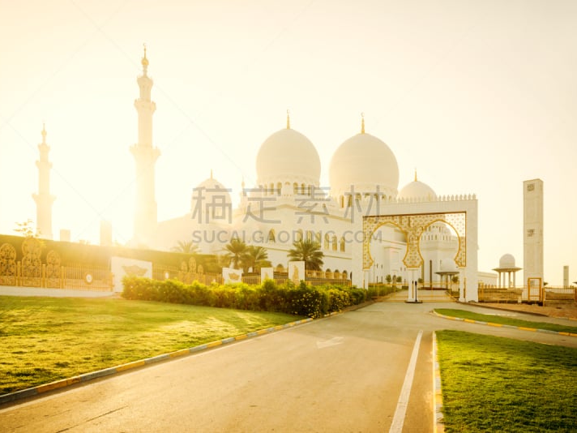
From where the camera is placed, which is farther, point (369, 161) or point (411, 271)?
point (369, 161)

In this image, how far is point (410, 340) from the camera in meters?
11.6

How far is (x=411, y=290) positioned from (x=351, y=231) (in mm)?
20172

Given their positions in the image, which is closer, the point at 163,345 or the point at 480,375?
the point at 480,375

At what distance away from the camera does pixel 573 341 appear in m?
11.5

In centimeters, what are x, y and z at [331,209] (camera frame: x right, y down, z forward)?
(479, -76, 4789)

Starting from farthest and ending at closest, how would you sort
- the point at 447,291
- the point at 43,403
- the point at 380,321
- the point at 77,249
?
the point at 447,291, the point at 77,249, the point at 380,321, the point at 43,403

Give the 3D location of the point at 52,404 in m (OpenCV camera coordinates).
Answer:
(-3.10, 2.46, 5.67)

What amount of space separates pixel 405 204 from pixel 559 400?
91.4 ft

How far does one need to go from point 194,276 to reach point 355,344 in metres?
18.5

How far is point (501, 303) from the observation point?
1079 inches

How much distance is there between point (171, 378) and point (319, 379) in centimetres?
242

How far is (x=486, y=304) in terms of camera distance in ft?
88.6

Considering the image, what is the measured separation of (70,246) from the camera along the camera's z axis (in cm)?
2472

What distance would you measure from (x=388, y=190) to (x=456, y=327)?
39.4 metres

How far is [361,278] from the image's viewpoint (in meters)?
32.9

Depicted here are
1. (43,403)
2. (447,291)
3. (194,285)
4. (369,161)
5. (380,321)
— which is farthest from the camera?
(369,161)

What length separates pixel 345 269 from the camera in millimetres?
48774

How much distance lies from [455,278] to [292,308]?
44.3 metres

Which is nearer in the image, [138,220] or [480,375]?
[480,375]

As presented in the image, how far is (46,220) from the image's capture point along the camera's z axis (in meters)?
41.8

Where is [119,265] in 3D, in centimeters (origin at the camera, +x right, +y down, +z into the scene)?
(-862, 250, 2205)

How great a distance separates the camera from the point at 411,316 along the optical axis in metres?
19.1
